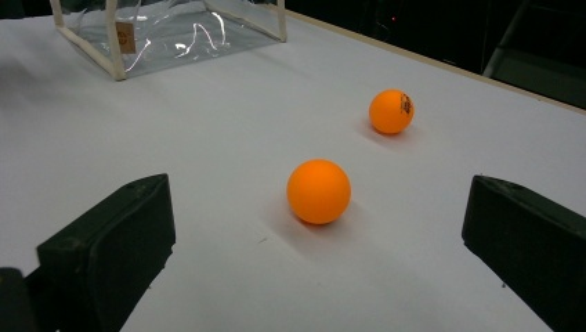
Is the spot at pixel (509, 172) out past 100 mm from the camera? Yes
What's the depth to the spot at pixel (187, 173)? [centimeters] It's roughly 22.2 cm from the lens.
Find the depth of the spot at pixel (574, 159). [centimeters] Estimated at 27.7 cm.
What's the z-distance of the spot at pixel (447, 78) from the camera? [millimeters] Approximately 401 mm.
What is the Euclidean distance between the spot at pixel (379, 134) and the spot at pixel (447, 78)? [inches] Looks like 7.7 in.
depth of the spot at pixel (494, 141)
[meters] Somewhere near 0.289 m.
